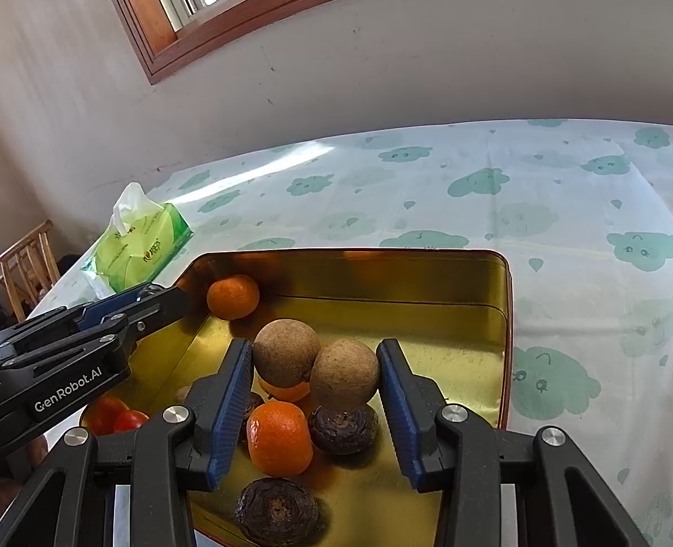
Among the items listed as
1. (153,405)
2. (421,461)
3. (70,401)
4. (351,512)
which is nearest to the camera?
(421,461)

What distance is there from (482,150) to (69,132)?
149.3 cm

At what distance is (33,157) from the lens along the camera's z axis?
1363 millimetres

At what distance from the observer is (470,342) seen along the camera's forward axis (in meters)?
0.20

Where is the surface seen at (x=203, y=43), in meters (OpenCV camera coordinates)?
(-0.277, -0.490, 0.583)

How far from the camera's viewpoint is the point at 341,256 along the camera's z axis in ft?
0.73

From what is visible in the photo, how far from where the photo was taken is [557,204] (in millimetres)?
258

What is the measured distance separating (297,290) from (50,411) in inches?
7.66

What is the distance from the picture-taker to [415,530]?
0.13m

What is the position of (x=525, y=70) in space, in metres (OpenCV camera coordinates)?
(0.300, -0.308, 0.414)

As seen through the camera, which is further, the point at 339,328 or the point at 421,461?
the point at 339,328

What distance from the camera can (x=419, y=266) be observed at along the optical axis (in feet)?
0.67

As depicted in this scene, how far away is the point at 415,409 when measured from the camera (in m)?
0.08

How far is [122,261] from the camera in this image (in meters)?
0.34

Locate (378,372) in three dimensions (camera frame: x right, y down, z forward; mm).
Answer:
(14, 32, 109)

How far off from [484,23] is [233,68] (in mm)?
504

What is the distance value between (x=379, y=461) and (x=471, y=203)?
233mm

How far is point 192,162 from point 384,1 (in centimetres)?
66.8

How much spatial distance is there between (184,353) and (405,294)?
0.18 m

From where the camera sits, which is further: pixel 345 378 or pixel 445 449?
pixel 345 378

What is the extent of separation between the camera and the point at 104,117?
87.8 centimetres

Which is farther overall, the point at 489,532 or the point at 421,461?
the point at 421,461

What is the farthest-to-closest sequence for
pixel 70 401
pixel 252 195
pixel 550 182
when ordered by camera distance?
pixel 252 195 > pixel 550 182 > pixel 70 401
